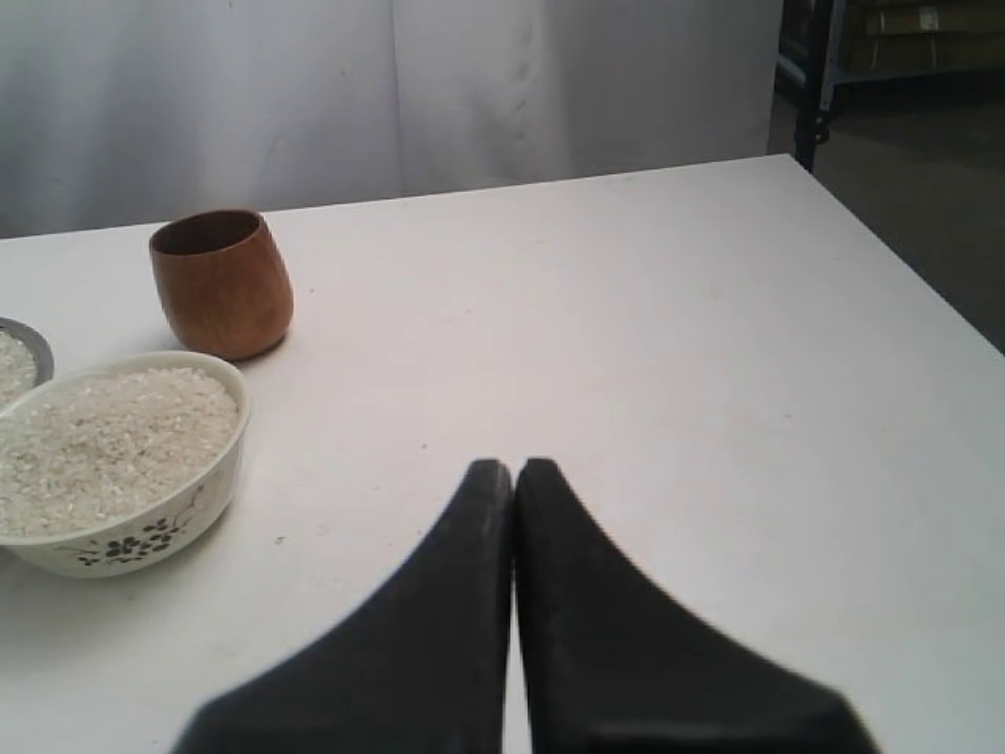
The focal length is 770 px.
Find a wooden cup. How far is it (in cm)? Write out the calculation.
Position in the image: (222, 285)
Opposite edges: (162, 303), (286, 269)
Apparent size = sqrt((286 - 162)^2 + (303 - 269)^2) = 129 px
True size ≈ 7.1 cm
Depth = focal length * true size / apparent size = 770 * 7.1 / 129 = 42.4 cm
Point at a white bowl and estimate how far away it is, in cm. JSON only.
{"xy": [189, 500], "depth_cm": 31.3}
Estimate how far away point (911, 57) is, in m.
2.447
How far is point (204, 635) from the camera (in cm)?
31.2
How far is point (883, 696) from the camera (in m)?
0.271
